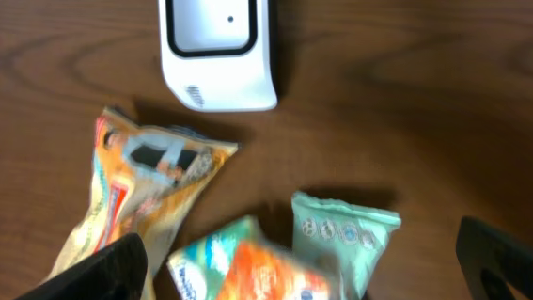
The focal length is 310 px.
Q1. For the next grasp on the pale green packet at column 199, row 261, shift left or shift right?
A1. left

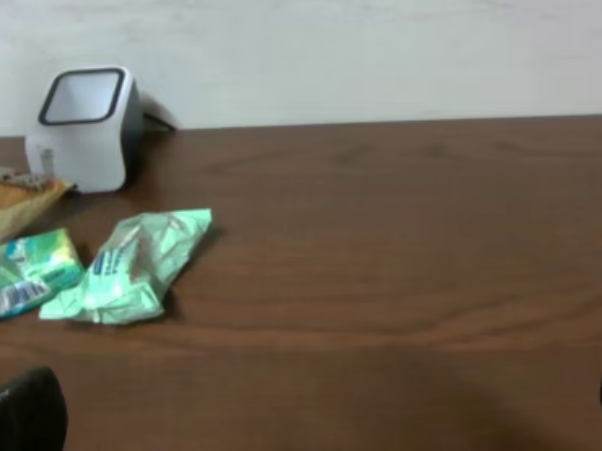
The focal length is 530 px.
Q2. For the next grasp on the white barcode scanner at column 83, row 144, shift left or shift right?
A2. left

